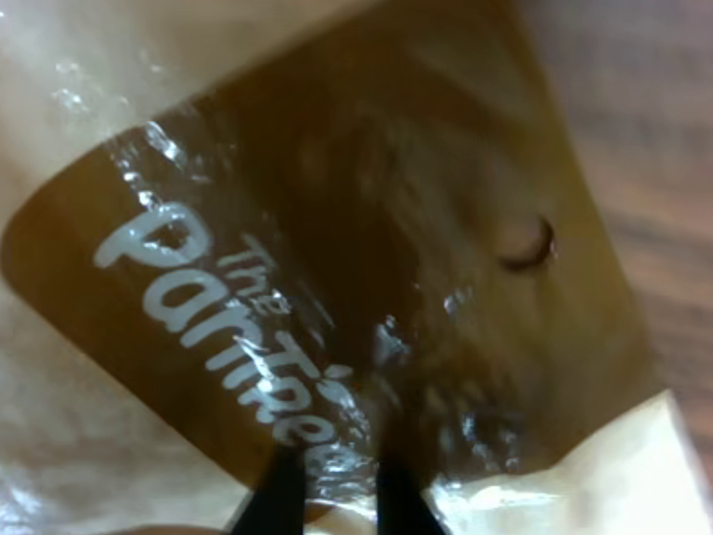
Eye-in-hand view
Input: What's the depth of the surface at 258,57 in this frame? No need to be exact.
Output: 69 millimetres
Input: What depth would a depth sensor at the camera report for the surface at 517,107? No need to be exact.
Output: 71 millimetres
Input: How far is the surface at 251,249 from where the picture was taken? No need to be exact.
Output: 81 millimetres
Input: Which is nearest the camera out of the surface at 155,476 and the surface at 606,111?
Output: the surface at 606,111
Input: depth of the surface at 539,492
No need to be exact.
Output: 99 millimetres
